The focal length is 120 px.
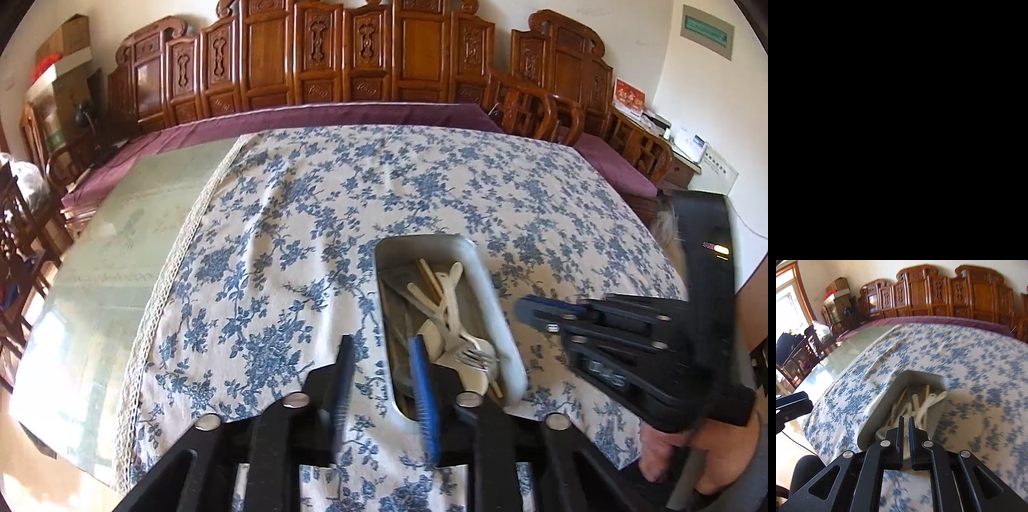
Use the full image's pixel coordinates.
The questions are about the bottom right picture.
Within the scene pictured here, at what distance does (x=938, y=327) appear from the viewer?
57.7cm

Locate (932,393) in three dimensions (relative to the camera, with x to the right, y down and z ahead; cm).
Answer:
(7.2, 1.8, 27.7)

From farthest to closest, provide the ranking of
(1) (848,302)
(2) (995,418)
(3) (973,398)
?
(1) (848,302), (3) (973,398), (2) (995,418)

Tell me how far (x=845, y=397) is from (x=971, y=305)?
1.292 metres

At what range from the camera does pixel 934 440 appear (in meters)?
0.210

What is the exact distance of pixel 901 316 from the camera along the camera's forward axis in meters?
1.325

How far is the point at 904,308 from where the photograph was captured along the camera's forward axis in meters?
1.232

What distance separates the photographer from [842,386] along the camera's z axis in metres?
0.401

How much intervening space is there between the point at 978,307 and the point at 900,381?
1182 mm

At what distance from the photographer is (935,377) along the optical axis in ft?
0.860

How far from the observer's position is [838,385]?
412 millimetres

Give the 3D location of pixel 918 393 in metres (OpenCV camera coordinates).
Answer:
(0.040, 0.019, 0.296)

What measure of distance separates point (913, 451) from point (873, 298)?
1.884 m

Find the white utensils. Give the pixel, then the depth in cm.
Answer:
[921, 407], 25.1 cm

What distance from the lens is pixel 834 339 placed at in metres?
1.477

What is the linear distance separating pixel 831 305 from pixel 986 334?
2.033 metres

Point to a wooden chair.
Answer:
(796,357)

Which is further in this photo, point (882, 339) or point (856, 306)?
point (856, 306)

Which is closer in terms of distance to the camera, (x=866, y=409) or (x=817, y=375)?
(x=866, y=409)
